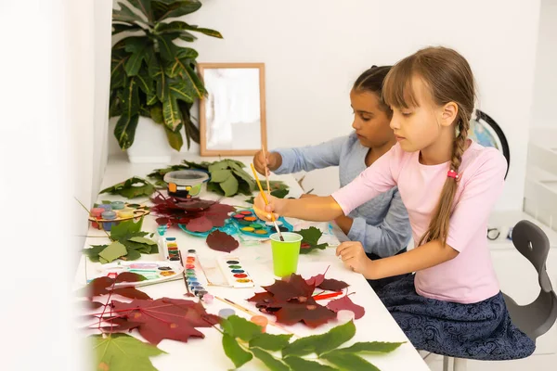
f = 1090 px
The green cup of water at (285, 253) length? A rough figure will do.
Answer:
Approx. 0.1 m.
The paintbrush at (253, 313) length? A rough figure will do.
Answer:
Approx. 0.2 m.
Which one is closer to the lens, the paintbrush at (253, 313) or the white plant pot at (149, 144), in this image?
Answer:
The paintbrush.
